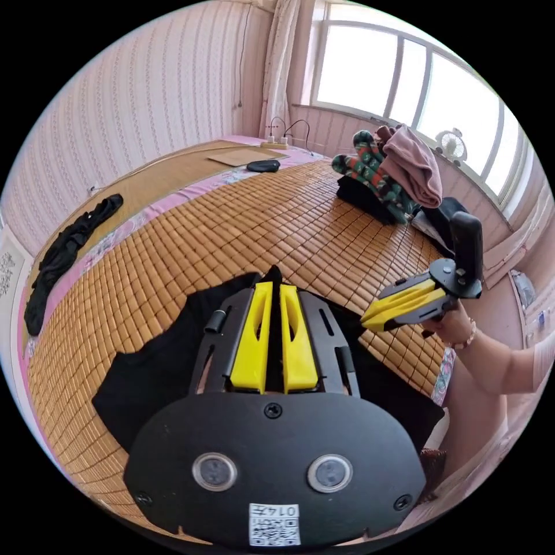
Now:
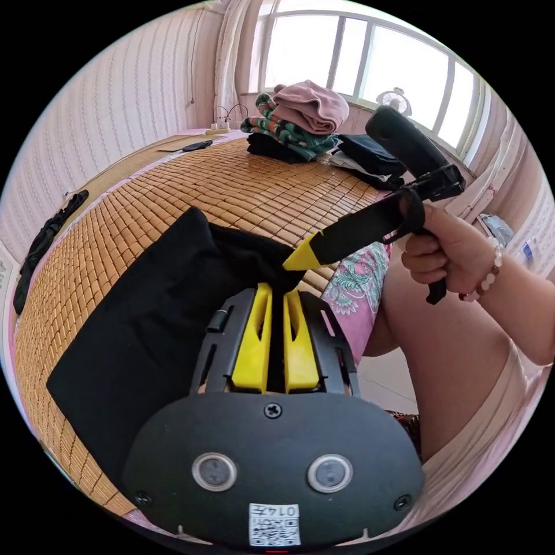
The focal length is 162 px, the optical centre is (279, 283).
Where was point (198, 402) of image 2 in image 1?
on the gripper
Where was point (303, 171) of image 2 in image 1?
[399, 241]
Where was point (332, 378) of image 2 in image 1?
on the gripper
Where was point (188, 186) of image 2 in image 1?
[297, 249]
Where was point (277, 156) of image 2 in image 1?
[370, 211]
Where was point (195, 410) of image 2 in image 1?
on the gripper
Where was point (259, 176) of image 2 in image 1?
[368, 247]
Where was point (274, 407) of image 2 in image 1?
on the gripper
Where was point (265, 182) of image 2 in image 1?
[380, 263]
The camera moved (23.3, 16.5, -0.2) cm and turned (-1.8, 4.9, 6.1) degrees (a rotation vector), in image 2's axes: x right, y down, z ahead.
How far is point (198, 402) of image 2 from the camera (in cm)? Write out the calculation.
Match in image 1: it moves with the camera, so can't triangulate
Depth ≈ 4.5 cm
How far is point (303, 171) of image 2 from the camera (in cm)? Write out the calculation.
Match in image 1: (399, 241)
Lens distortion: too large to triangulate
Depth ≈ 42.2 cm
